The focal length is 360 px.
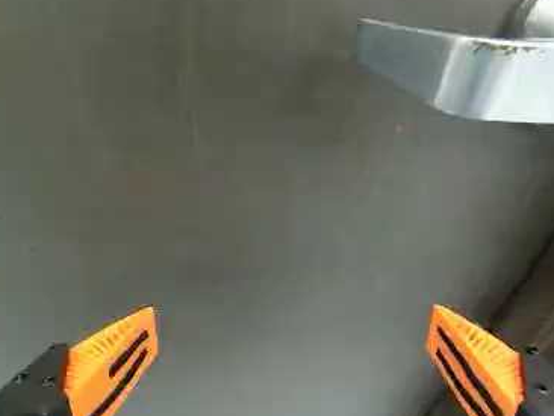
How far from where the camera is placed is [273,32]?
154 millimetres

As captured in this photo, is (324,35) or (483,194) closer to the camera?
(324,35)

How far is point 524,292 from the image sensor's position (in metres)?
0.28

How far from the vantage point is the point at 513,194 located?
224 millimetres

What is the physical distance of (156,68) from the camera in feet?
0.51

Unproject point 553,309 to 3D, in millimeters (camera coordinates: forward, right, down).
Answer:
(257, 203, 75)

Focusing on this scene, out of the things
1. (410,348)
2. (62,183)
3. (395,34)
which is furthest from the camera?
(410,348)

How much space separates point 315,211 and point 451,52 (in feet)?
0.38

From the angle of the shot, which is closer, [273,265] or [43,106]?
[43,106]

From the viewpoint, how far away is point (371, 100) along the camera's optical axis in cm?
17.6

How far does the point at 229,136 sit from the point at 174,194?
0.141 ft

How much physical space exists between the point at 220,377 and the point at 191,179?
0.19 m

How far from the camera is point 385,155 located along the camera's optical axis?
0.19 m

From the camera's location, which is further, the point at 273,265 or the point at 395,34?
the point at 273,265

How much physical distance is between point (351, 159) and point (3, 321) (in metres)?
0.23

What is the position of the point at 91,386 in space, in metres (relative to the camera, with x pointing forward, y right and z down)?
(0.127, -0.067, 0.064)

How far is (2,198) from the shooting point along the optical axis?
18.0 centimetres

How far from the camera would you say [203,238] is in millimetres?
209

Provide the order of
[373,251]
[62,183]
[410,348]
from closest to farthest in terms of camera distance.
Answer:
[62,183] → [373,251] → [410,348]

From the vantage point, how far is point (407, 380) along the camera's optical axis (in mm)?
346

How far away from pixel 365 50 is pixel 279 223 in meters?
0.10

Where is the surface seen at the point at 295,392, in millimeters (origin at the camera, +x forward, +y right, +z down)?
(328, 17, 173)

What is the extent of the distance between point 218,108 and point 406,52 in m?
0.08
